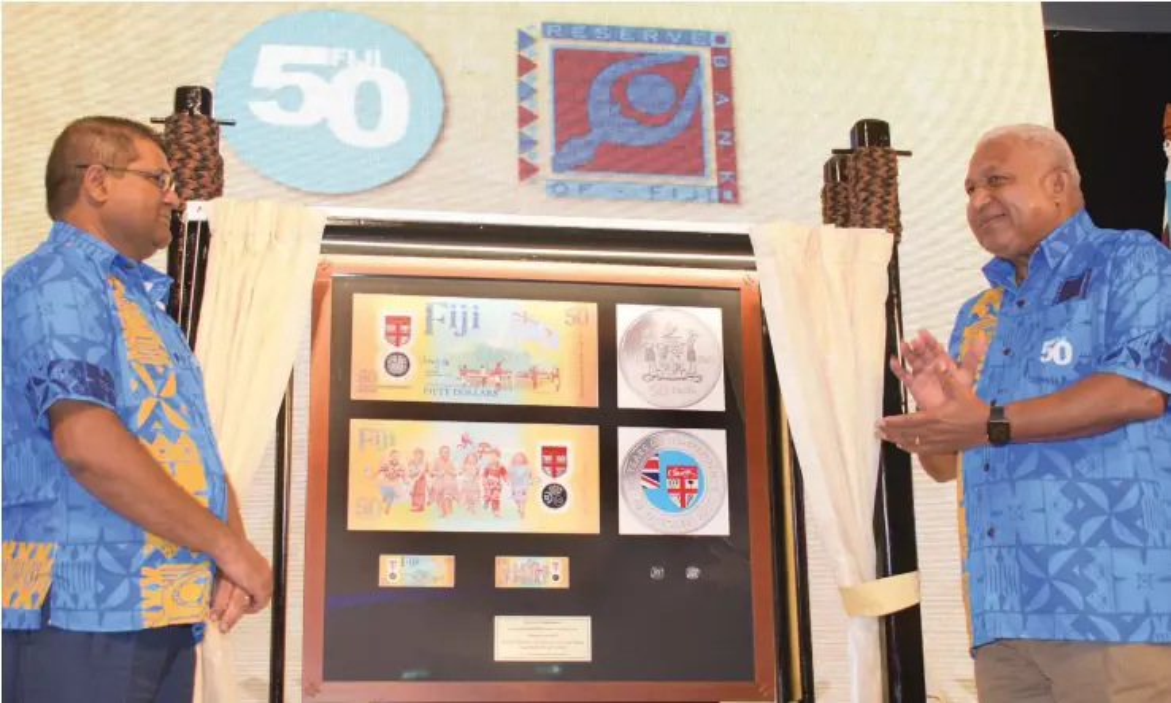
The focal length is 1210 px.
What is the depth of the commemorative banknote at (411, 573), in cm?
316.2
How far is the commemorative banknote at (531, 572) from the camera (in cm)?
321.3
